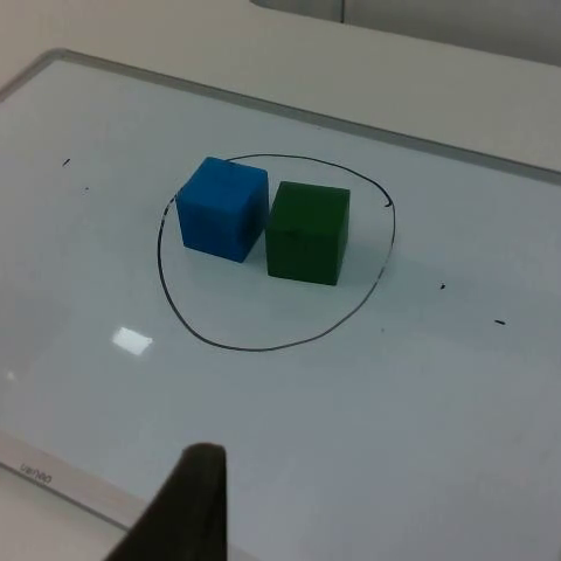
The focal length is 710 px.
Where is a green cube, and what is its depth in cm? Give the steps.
Location: (307, 231)
Edge pixels: (299, 281), (313, 185)
Apparent span = √((313 − 299)² + (281 − 185)²) = 97 px
Physical span ≈ 6.8 cm
Distance from the camera = focal length × physical span / apparent span = 710 × 6.8 / 97 = 49.8 cm
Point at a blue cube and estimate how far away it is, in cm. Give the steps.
Location: (221, 209)
Edge pixels: (210, 254), (233, 162)
Apparent span = √((233 − 210)² + (254 − 162)²) = 95 px
Physical span ≈ 6.9 cm
Distance from the camera = focal length × physical span / apparent span = 710 × 6.9 / 95 = 51.6 cm
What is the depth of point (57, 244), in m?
0.547
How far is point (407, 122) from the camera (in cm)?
63.2
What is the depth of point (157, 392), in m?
0.452
